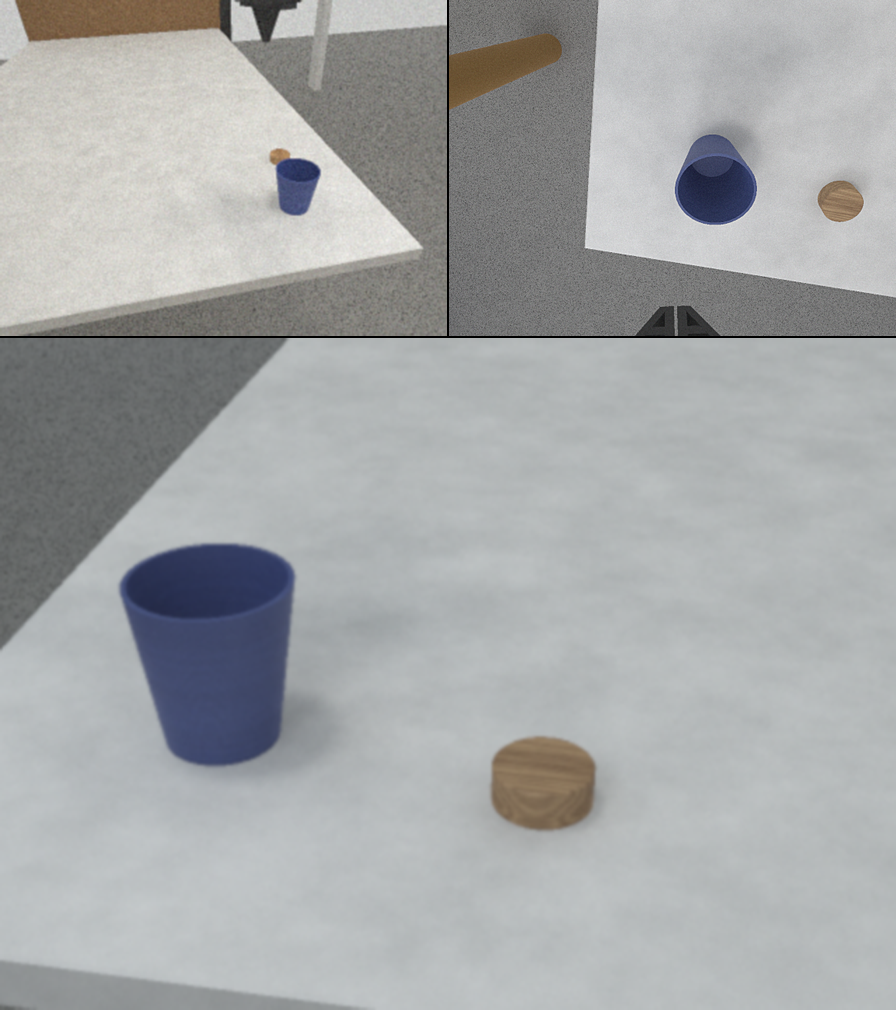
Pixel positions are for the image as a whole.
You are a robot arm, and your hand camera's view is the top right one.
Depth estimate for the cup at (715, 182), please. 45.2 cm
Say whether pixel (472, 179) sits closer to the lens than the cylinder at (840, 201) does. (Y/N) N
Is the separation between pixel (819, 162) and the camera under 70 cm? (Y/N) Y
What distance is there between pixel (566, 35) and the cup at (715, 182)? 86.3 cm
